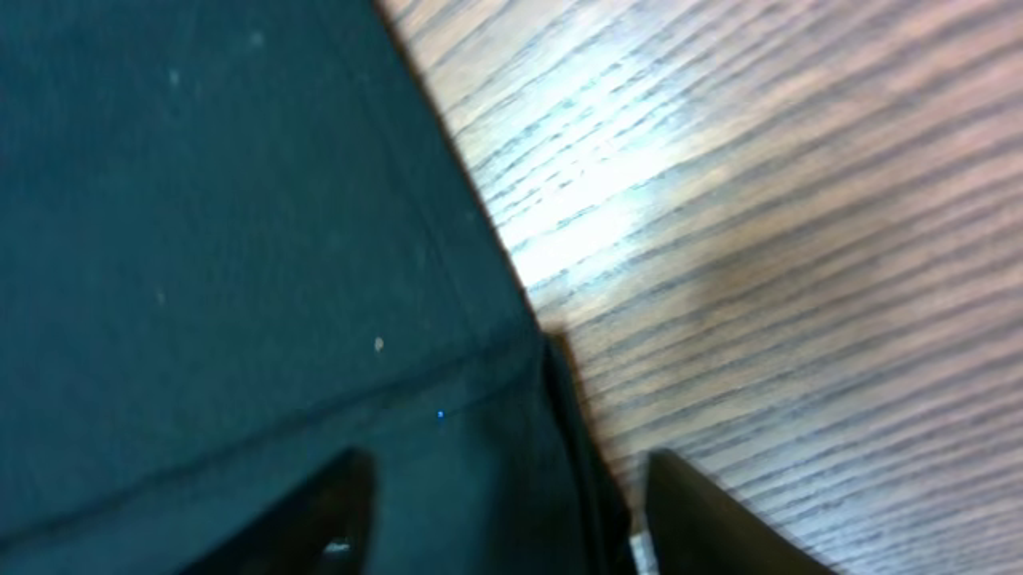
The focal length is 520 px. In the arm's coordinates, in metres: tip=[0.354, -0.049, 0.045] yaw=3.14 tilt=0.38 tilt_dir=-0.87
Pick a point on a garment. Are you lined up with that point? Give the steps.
Garment: pixel (264, 310)
Where the gripper would land: (555, 384)
Offset right in the picture ~ -0.097 m
Offset up in the picture ~ 0.016 m
Picture right, in the arm's axes = (cos(yaw), sin(yaw)) = (cos(3.14), sin(3.14)) = (-1.000, 0.002)
Picture up, in the arm's axes = (-sin(yaw), cos(yaw)) = (-0.002, -1.000)
Move = offset right * picture right + offset up * picture up = -0.097 * (-1.000, 0.002) + 0.016 * (-0.002, -1.000) = (0.097, -0.016) m
Target = tip + move = (0.354, -0.049) + (0.097, -0.016) = (0.451, -0.065) m
Length of the move = sqrt(0.097**2 + (-0.016)**2) = 0.098 m
Lined up (within 0.02 m)? 0.098 >= 0.02, so no
